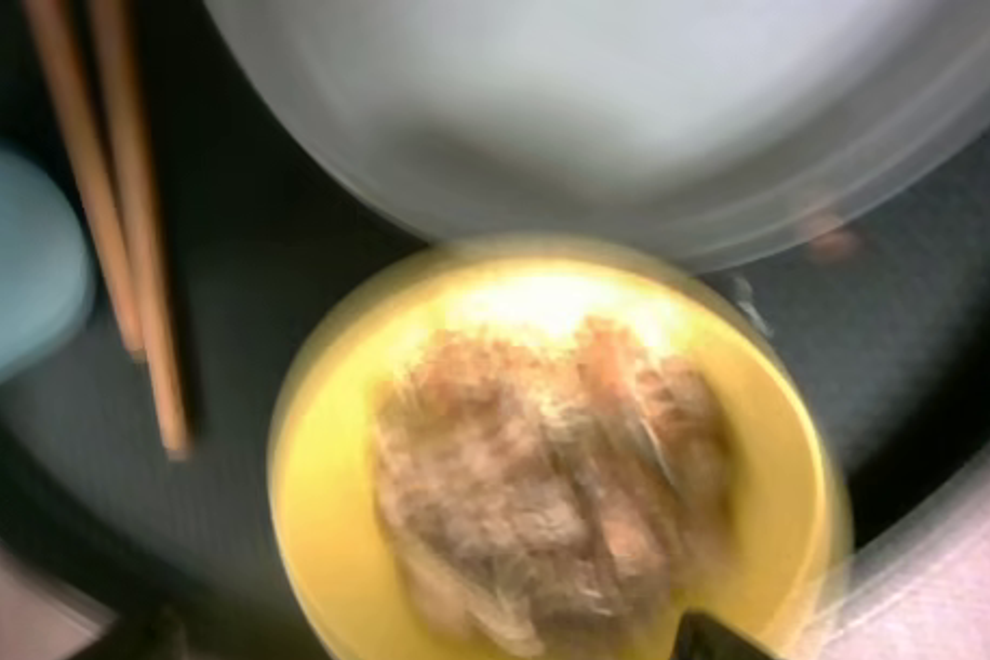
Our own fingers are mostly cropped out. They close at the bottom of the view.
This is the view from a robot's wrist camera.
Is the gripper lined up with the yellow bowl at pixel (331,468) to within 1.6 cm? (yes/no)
No.
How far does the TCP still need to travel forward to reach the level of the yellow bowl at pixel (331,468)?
7.7 cm.
